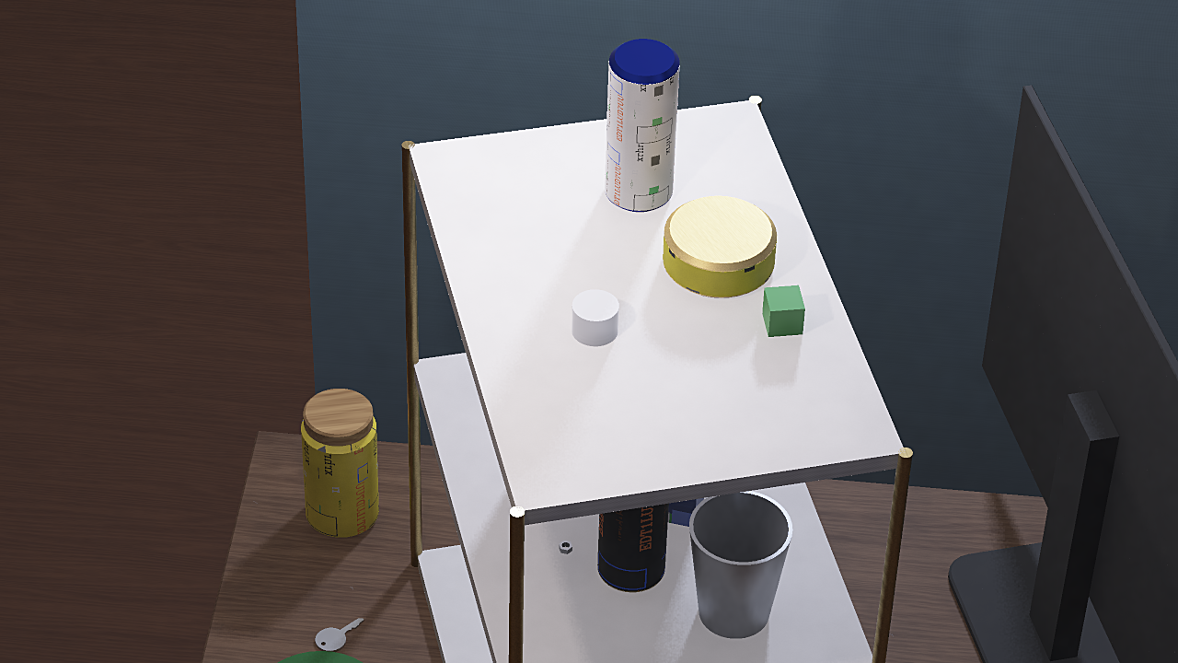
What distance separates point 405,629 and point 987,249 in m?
0.76

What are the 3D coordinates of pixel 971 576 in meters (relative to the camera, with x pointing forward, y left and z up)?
(2.848, -0.340, -0.218)

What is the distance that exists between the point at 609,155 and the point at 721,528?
0.30m

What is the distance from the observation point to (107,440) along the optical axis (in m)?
3.93

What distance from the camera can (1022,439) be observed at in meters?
2.85

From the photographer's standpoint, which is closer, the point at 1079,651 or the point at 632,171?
the point at 632,171

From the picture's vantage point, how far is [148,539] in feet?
12.49

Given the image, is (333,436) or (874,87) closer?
(333,436)

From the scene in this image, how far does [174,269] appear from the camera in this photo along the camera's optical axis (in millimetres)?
4157

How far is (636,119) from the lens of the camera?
240.7 centimetres

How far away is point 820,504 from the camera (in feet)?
9.59

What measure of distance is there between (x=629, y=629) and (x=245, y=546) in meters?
0.52

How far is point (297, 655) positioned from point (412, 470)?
18.7 centimetres

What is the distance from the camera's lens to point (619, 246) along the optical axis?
244.6cm

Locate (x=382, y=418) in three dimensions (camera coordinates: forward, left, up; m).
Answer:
(3.436, 0.221, -0.093)

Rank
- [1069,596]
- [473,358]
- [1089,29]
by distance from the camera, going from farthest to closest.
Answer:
1. [1089,29]
2. [1069,596]
3. [473,358]

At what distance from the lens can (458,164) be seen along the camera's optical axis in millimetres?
2512
